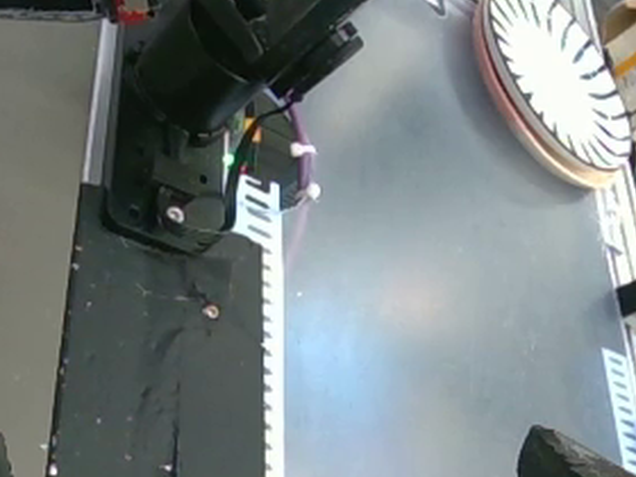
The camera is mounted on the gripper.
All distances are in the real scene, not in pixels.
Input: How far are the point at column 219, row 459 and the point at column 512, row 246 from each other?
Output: 36.6 cm.
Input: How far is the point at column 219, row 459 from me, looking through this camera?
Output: 42.4 cm.
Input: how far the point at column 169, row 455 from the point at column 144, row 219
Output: 12.2 cm.
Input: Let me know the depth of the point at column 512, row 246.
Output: 71.4 cm.
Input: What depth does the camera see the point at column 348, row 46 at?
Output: 42.2 cm.
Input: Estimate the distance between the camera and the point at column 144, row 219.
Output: 45.2 cm.
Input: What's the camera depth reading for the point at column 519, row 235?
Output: 73.0 cm.
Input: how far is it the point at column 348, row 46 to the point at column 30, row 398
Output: 21.4 cm.
